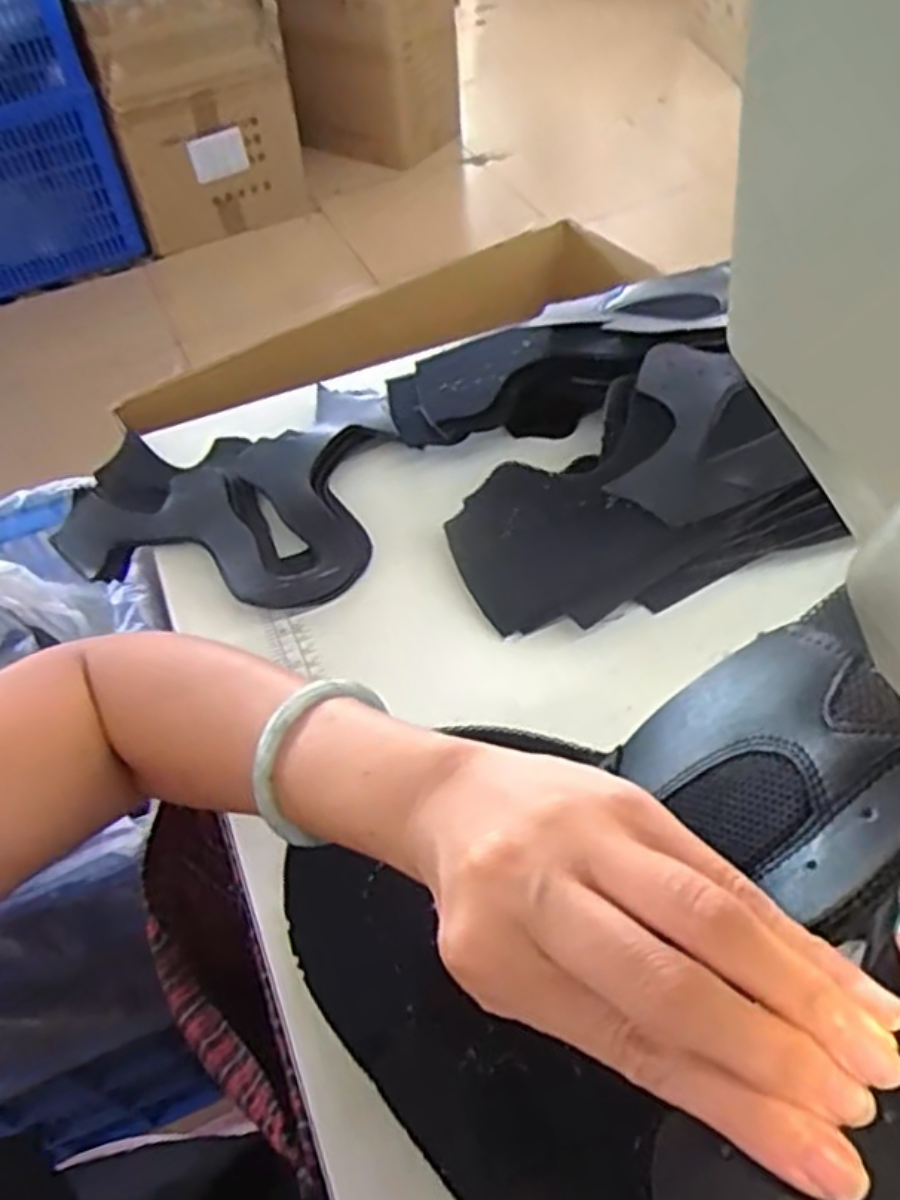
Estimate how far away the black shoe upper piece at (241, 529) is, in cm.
56.5
